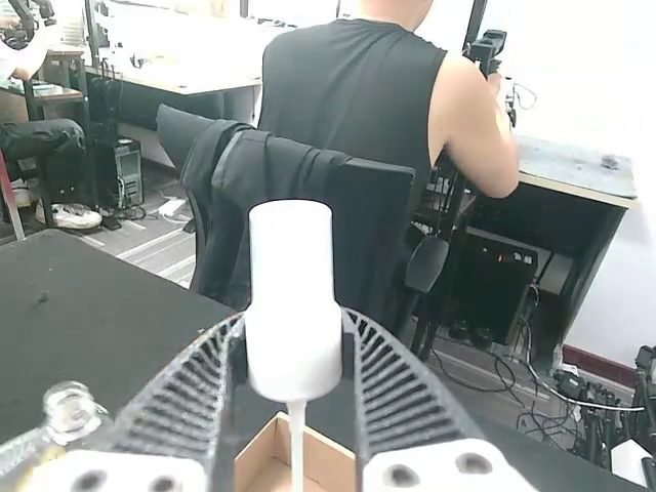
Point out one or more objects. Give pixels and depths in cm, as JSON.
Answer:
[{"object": "held bottle", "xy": [65, 415], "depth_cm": 39.6}, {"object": "jacket", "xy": [297, 176], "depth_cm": 65.5}]

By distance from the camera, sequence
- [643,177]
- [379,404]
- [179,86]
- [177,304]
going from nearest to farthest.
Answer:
[379,404], [177,304], [643,177], [179,86]

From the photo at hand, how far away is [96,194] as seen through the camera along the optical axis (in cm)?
196.1

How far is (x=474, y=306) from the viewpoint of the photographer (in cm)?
154.5

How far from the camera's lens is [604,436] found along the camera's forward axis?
1.19 m

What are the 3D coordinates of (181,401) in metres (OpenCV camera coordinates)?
(-0.028, 0.032, 0.092)

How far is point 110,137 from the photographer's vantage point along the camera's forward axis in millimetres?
1957

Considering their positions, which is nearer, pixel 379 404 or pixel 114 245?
pixel 379 404

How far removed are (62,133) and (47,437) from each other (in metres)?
1.62

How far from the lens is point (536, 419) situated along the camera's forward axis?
134.0 cm

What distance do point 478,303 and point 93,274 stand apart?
1.25 meters

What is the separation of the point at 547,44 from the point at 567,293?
77.9 centimetres

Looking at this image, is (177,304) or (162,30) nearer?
(177,304)

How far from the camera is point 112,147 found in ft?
6.42

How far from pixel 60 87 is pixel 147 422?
2095 mm

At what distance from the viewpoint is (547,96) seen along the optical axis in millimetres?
1482

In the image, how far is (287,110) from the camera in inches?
28.70

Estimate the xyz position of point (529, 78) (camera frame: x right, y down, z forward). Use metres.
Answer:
(0.658, -0.513, 1.488)
